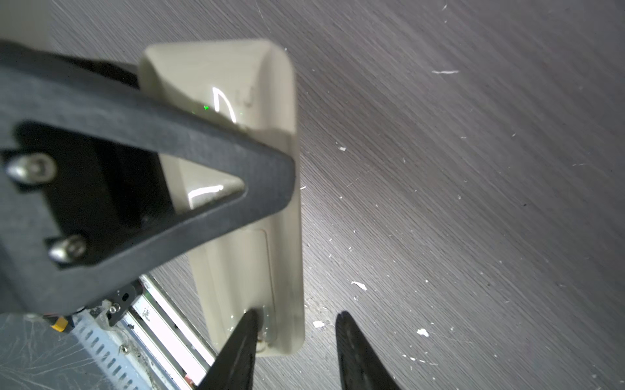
How much more forward travel do the fingers need to be level with the beige battery cover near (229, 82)? Tell me briefly. Answer: Estimated 7 millimetres.
Estimate the left/right move needed to align the gripper with the beige battery cover. Tell me briefly. Answer: 18 millimetres left or so.
Looking at the wrist camera feed, what's the up/down separation between the beige battery cover and the gripper's pointing line? Tell me briefly. Answer: 87 millimetres up in the tool frame.
